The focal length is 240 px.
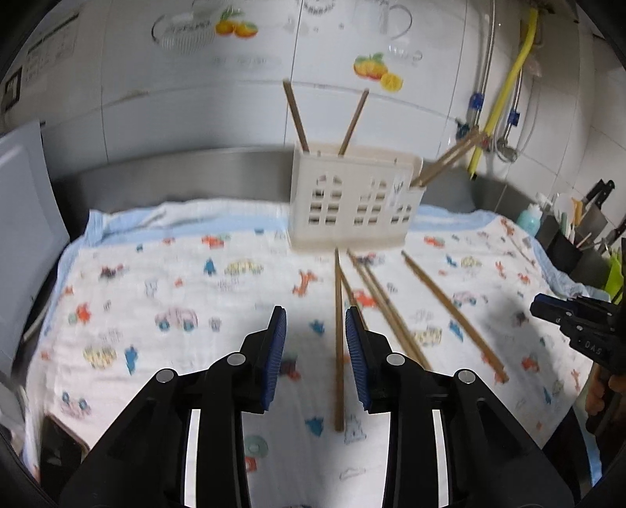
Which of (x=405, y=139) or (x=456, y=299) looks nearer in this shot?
(x=456, y=299)

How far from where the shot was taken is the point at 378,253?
359mm

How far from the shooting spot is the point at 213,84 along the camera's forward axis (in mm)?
279

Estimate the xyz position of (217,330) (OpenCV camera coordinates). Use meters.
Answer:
(-0.102, 0.081, 0.227)

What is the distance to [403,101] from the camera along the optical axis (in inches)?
14.36

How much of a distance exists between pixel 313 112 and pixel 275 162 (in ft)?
0.354

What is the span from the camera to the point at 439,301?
29.6 centimetres

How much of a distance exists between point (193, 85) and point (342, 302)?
38.5 cm

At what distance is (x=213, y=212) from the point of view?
0.361 meters

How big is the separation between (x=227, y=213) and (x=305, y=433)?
1.079ft

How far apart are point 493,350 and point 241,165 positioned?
0.458 metres

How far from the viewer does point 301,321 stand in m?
0.254

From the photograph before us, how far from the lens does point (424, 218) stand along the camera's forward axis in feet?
1.565

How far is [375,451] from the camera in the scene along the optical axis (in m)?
0.150

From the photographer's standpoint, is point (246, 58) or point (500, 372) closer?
point (500, 372)

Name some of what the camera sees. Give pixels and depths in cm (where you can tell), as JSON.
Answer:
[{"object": "cream utensil holder", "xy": [352, 203], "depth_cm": 30.4}, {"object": "printed cloth", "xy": [176, 293], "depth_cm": 25.3}, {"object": "knife rack", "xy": [587, 218]}]

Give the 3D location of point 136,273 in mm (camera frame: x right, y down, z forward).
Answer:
(-244, 28, 262)

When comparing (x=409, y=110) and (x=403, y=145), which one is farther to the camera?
(x=403, y=145)
